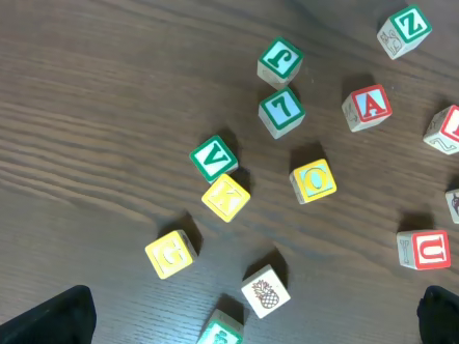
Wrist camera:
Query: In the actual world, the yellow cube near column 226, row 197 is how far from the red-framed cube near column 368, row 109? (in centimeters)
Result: I get 14.3 centimeters.
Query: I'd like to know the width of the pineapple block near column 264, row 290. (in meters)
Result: Close to 0.030 meters.
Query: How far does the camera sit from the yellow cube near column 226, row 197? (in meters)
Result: It's about 0.280 meters away.
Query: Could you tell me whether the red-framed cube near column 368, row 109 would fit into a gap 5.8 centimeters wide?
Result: yes
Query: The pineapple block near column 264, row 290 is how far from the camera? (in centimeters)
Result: The pineapple block near column 264, row 290 sits about 27.2 centimeters away.
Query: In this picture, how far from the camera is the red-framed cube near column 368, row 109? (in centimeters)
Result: 29.0 centimeters from the camera.
